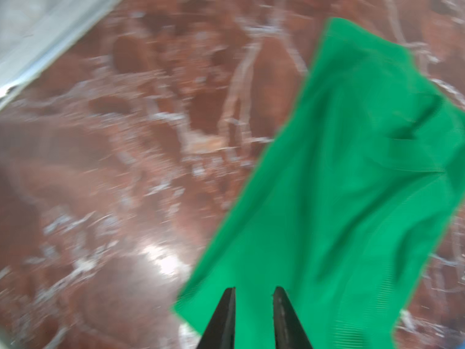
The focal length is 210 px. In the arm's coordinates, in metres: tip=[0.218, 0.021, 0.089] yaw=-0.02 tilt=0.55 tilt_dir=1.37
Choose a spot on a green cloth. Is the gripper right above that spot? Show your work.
Green cloth: pixel (378, 157)
Going straight down, the gripper lands at: (243, 252)
Gap right in the image: about 0.120 m
Gap up in the image: about 0.077 m
Image right, in the arm's axes = (cos(yaw), sin(yaw)) = (cos(-0.02), sin(-0.02)) = (1.000, -0.020)
Image up, in the arm's axes = (-sin(yaw), cos(yaw)) = (0.020, 1.000)
Move = gap right * image right + gap up * image up = 0.120 * (1.000, -0.020) + 0.077 * (0.020, 1.000) = (0.122, 0.075) m
New position = tip + move = (0.218, 0.021) + (0.122, 0.075) = (0.340, 0.096) m
Distance to move = sqrt(0.122^2 + 0.075^2) = 0.143 m
Lined up (within 0.02 m)? 0.143 >= 0.02, so no
